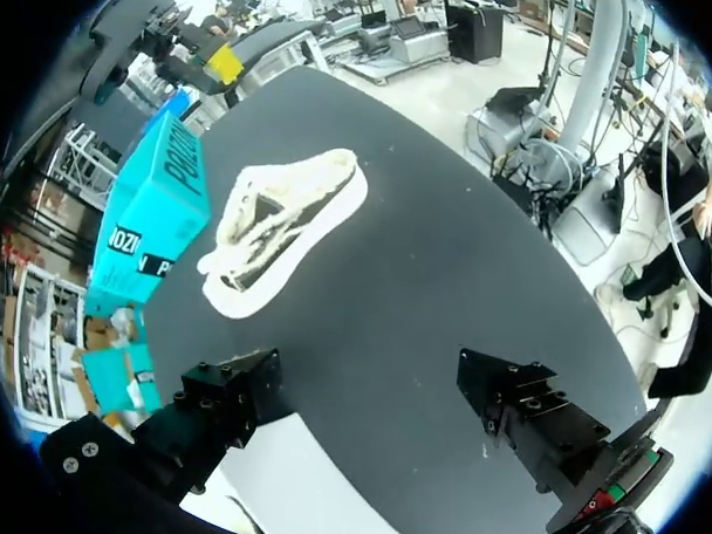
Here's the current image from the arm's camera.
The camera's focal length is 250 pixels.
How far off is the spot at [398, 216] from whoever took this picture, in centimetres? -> about 28.9 cm
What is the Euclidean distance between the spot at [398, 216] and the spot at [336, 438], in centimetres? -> about 26.9 cm
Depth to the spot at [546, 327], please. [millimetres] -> about 199 mm
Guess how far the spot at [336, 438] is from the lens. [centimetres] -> about 22.7 cm
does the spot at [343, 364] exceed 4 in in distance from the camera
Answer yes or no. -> yes
